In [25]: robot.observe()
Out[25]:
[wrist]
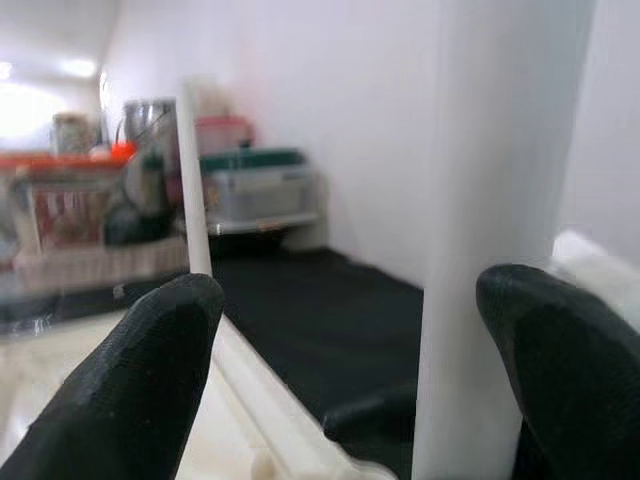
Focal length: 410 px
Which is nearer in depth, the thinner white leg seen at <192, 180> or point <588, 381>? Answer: Point <588, 381>
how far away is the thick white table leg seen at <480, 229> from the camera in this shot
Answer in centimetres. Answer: About 10.0 centimeters
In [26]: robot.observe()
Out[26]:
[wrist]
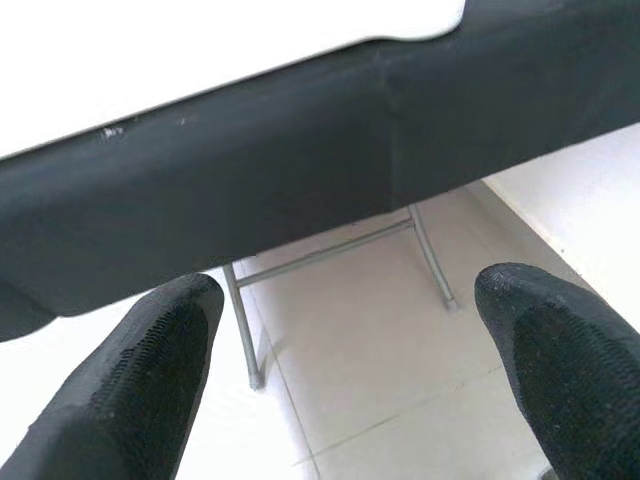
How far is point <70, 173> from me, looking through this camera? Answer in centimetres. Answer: About 28.0 centimeters
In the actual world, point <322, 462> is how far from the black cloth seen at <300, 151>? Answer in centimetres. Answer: About 71.2 centimeters
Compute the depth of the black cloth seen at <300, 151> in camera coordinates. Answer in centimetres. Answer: About 30.9 centimeters
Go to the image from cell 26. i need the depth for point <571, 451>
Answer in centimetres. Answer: About 6.6 centimeters
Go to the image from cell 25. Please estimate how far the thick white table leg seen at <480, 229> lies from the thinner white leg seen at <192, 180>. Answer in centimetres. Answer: About 73.6 centimeters
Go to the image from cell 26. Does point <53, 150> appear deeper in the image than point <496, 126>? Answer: No
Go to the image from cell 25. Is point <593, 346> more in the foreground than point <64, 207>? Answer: Yes
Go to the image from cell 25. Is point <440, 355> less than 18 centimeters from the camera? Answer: Yes
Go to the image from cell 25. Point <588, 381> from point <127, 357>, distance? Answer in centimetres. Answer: About 7.5 centimeters
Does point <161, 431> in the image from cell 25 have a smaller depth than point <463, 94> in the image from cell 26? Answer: Yes
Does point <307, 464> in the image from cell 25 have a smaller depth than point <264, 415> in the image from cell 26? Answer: Yes
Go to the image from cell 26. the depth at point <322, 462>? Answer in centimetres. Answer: About 80.8 centimeters
